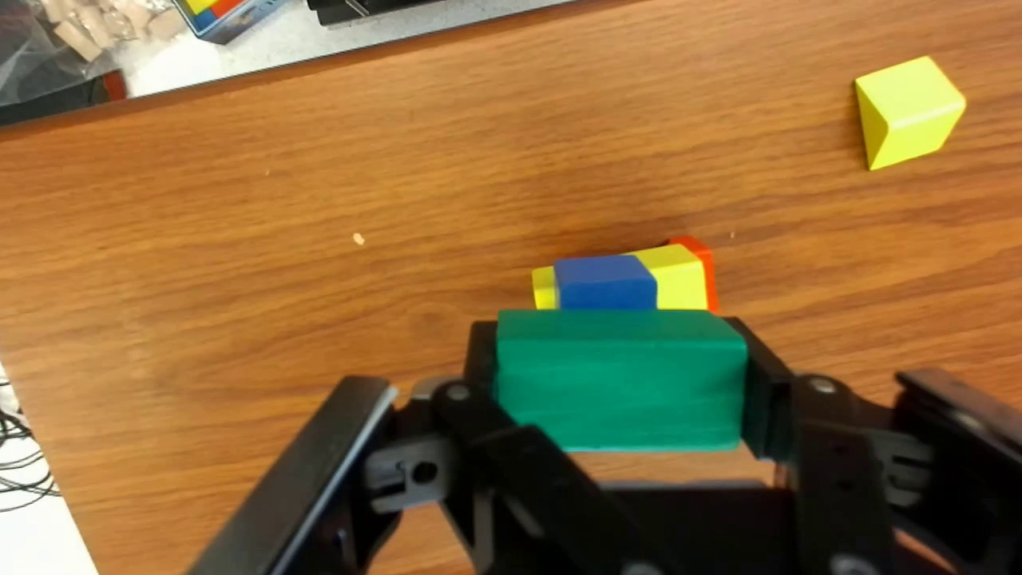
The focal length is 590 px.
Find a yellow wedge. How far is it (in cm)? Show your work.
Pixel: (910, 113)
Endpoints: (896, 65), (923, 155)
Size in pixels = sqrt((923 - 896)**2 + (155 - 65)**2) = 94 px
Physical size ~ 3.9 cm
Depth = focal length * physical size / size in pixels = 590 * 3.9 / 94 = 24.5 cm
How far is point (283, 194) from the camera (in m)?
0.26
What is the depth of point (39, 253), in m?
0.27
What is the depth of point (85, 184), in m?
0.26
